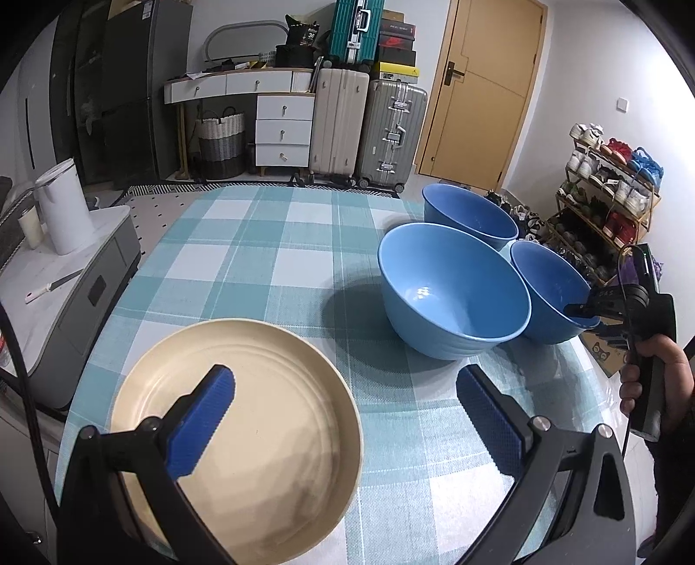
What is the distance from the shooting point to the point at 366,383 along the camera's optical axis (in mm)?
240

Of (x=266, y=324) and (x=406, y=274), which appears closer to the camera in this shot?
(x=266, y=324)

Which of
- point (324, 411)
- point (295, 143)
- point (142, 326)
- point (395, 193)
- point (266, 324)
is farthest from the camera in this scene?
point (395, 193)

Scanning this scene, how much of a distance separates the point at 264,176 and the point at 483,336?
5.615 feet

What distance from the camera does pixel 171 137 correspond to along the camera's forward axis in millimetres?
1388

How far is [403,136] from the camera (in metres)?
1.42

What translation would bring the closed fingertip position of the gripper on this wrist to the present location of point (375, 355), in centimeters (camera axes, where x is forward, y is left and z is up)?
(13.4, -3.2, -3.2)

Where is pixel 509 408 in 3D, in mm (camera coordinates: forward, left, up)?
(71, -56, -40)

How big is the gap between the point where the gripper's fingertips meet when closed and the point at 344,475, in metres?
0.09

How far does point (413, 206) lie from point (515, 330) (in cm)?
39.5

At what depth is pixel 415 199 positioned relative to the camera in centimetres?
167.4

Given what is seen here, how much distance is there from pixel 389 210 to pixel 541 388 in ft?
1.34

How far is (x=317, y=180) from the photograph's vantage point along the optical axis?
162.3cm

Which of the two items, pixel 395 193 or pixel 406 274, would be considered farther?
pixel 395 193

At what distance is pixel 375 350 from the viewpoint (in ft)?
0.88

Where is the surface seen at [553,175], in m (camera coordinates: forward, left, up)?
(1.527, -1.686, 0.923)

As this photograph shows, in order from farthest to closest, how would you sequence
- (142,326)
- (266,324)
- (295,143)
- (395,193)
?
(395,193) > (295,143) > (142,326) > (266,324)

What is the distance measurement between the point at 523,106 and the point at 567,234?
1.35m

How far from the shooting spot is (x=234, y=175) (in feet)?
5.19

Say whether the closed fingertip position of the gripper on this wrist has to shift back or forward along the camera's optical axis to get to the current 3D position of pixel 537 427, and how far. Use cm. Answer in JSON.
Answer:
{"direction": "back", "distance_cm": 7.2}

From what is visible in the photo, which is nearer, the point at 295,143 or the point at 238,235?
the point at 238,235

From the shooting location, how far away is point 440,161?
2024 mm

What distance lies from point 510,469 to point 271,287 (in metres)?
0.30

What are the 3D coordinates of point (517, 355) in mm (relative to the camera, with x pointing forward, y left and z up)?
(284, -222, -85)

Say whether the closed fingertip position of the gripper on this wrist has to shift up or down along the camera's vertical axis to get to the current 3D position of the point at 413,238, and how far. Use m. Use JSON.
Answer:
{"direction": "up", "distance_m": 0.092}

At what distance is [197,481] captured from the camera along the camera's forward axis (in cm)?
14.2

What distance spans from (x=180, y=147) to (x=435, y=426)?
2.09 meters
